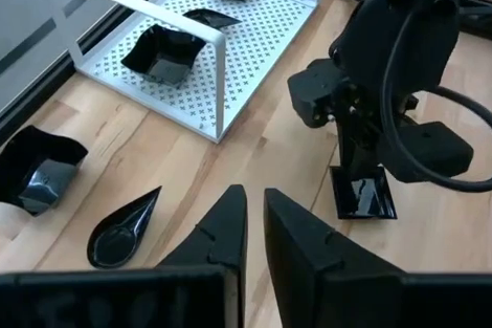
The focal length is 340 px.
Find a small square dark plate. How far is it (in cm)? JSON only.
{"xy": [363, 198], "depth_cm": 36.6}
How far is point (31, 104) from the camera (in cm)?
42.4
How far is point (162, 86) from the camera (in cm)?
45.3
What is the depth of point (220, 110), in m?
0.366
